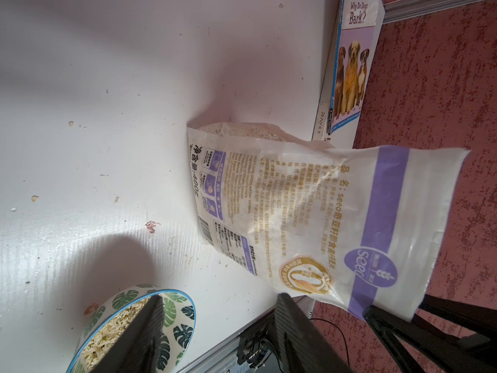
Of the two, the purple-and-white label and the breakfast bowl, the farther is the breakfast bowl.
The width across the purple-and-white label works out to 0.122 m.
